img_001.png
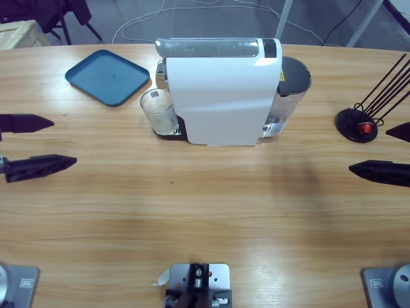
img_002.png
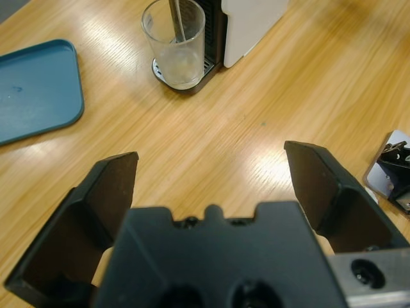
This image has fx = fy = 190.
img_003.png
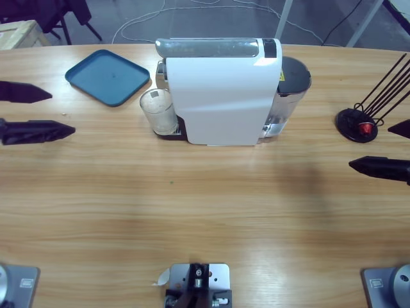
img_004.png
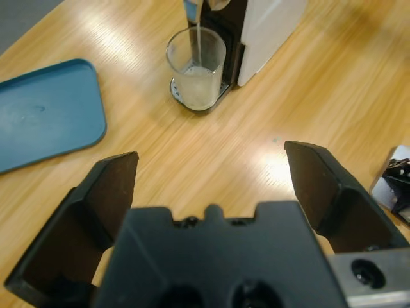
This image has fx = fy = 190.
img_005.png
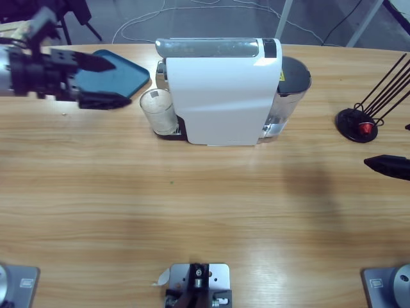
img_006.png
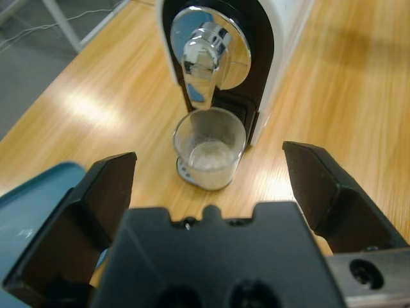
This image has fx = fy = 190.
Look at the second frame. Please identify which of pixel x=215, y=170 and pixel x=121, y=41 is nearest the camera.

Pixel x=215, y=170.

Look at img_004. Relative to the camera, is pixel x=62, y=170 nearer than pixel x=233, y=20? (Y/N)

N.

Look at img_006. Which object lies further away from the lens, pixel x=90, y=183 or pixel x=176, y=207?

Pixel x=176, y=207.

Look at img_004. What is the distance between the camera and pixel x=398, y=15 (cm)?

38 cm.

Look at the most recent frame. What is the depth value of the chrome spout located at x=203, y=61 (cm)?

13 cm.

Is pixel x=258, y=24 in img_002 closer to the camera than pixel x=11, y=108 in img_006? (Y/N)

Y.

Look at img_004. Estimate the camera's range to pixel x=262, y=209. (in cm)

6 cm.

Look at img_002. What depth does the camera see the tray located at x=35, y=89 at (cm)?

31 cm.

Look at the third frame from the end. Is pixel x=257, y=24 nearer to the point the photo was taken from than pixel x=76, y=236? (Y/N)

N.

